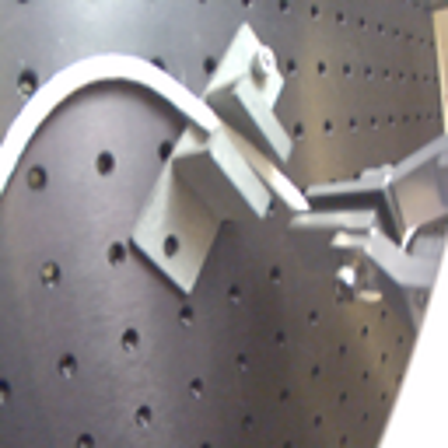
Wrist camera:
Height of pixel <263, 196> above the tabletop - 0.03m
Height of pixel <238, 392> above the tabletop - 0.00m
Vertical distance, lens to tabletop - 0.13m
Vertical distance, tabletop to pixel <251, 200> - 0.03m
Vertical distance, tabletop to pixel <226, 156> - 0.03m
